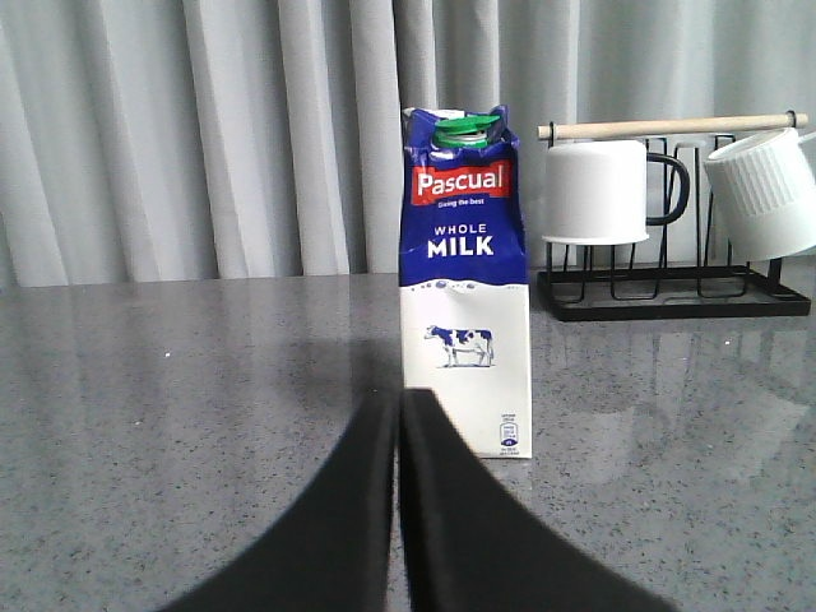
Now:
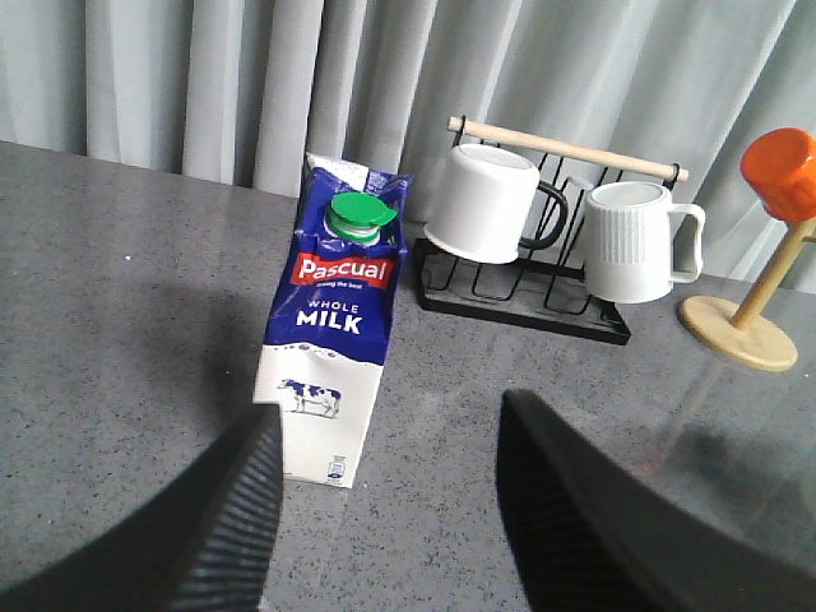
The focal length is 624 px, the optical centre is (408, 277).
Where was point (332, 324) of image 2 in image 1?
[463, 251]
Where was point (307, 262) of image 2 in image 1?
[423, 176]
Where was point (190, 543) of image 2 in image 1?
on the gripper
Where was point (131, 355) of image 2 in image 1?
[280, 390]
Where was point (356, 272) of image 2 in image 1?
[474, 184]
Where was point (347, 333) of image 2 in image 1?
[481, 257]
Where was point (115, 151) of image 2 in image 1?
[243, 267]
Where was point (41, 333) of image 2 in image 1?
[196, 388]
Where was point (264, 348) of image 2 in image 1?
[401, 293]
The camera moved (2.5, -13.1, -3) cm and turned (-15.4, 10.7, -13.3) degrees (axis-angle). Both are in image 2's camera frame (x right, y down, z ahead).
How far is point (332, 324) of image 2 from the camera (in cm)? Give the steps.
Match in image 1: (463, 251)
Lens distortion: small
Corrected for the turn = (463, 251) rotated by (15.4, -10.7, 13.3) degrees = (371, 78)
Parallax in y = 78 − 324 = -246 px
Pixels from centre = 78 − 277 = -199 px
Depth = (focal length × move down − pixels from centre × move ahead) ÷ parallax = (624 × (-13.1) − (-199) × (-3)) ÷ (-246) = (-8174.4 − 597) ÷ (-246) = -8771.4 ÷ (-246) = 35.7 cm
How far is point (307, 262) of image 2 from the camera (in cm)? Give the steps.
Match in image 1: (423, 176)
Lens distortion: small
Corrected for the turn = (423, 176) rotated by (15.4, -10.7, 13.3) degrees = (348, -17)
Parallax in y = -17 − 262 = -279 px
Pixels from centre = -17 − 277 = -294 px
Depth = (focal length × move down − pixels from centre × move ahead) ÷ parallax = (624 × (-13.1) − (-294) × (-3)) ÷ (-279) = (-8174.4 − 882) ÷ (-279) = -9056.4 ÷ (-279) = 32.5 cm
